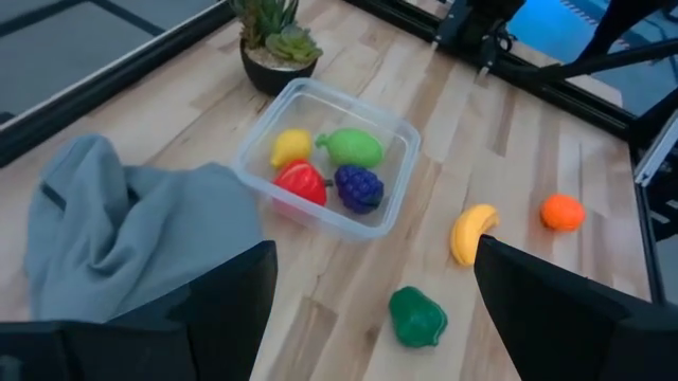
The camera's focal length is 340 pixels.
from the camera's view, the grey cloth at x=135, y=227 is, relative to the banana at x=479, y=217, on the left.
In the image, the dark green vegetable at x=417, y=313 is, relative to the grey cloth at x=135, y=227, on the right.
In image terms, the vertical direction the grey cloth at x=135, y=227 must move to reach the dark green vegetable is down.
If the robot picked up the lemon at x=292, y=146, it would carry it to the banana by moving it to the right in the frame.
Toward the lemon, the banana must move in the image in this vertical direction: up.
